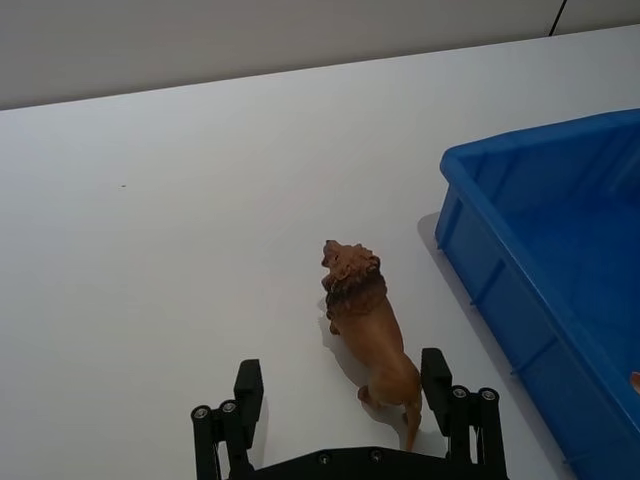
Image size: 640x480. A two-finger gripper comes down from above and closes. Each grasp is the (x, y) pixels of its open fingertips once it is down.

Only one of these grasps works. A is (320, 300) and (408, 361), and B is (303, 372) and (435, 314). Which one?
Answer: B

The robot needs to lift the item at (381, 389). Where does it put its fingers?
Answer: [[312, 347], [408, 312]]

